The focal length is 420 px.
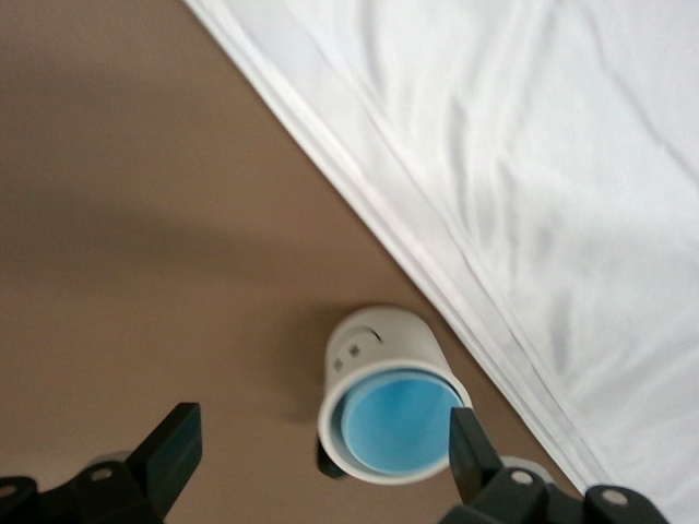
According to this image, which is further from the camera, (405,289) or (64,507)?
(405,289)

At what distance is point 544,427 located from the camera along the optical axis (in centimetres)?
39.5

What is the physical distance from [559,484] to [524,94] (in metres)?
0.369

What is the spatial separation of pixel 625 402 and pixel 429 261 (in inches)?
9.77

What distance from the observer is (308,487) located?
41.1cm

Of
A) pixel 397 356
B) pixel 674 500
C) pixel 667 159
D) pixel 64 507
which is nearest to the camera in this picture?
pixel 64 507

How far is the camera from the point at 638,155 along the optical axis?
1.062 feet

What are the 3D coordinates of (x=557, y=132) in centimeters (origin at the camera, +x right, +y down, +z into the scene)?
(15.3, -10.0, 31.4)

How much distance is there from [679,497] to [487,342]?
0.294m

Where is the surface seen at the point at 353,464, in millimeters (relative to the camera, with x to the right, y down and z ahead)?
(0, 126, 269)

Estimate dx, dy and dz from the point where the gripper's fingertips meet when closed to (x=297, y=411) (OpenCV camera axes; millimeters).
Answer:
(-39, 68, 217)

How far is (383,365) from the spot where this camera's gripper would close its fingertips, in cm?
9.1

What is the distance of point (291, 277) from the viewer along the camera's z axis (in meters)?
0.339

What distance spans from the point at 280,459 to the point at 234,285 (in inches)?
7.04

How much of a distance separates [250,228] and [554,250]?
245 millimetres

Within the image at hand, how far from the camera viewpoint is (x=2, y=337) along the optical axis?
0.336 metres

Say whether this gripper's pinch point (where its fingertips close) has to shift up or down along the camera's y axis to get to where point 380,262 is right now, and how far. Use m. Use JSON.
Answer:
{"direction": "up", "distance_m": 0.066}

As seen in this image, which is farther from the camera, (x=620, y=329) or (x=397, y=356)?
(x=620, y=329)

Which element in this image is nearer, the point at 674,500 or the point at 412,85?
the point at 412,85

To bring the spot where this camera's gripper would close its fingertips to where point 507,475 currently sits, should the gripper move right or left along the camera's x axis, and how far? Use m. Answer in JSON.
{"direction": "right", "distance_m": 0.049}

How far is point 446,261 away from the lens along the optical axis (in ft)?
1.117

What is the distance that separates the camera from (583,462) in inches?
16.27

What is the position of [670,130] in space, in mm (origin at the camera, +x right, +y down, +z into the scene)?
(241, -104, 319)

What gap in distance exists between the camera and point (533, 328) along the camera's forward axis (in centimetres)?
36.8

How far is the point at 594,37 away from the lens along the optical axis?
28.8 cm

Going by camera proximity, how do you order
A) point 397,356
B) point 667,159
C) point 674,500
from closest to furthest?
point 397,356
point 667,159
point 674,500

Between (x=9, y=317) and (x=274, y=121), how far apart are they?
0.856 ft
